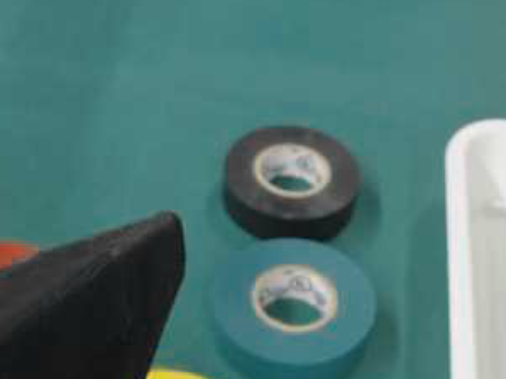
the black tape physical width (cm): 6.2
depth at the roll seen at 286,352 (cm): 44.2
